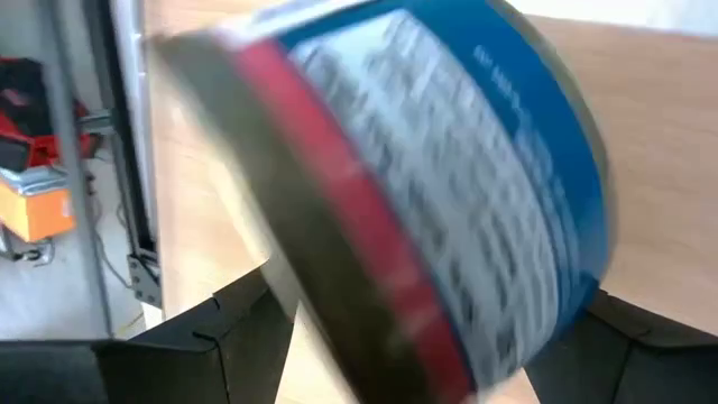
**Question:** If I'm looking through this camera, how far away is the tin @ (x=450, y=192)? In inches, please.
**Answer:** Roughly 2 inches.

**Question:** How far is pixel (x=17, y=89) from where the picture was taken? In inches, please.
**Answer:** Roughly 58 inches.

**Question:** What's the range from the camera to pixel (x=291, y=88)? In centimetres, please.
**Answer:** Roughly 5 centimetres.

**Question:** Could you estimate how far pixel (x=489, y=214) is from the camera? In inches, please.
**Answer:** Roughly 2 inches.

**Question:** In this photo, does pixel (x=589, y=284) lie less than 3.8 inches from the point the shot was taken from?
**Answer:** Yes.

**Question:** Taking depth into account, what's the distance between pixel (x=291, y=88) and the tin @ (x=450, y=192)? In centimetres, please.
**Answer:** Roughly 3 centimetres.

